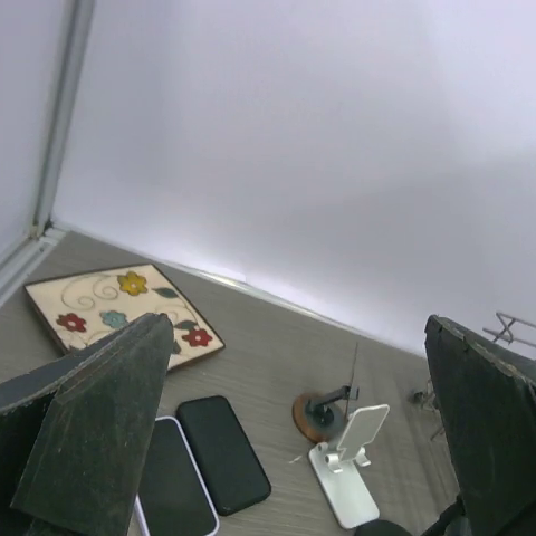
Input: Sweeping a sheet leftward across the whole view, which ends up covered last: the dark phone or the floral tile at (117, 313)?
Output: the floral tile
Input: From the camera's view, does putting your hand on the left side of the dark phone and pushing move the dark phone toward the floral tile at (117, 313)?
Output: no
